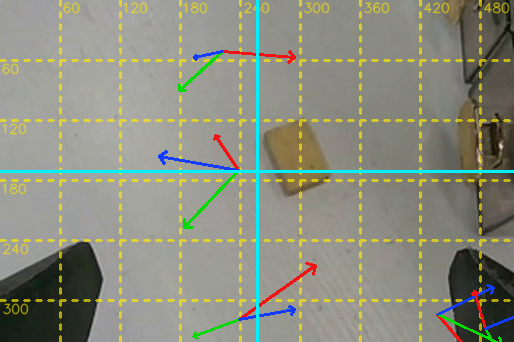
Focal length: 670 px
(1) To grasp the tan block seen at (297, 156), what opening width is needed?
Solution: 2.4 centimetres
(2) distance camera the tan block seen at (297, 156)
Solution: 32.3 centimetres
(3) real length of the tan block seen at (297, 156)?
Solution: 3.6 centimetres
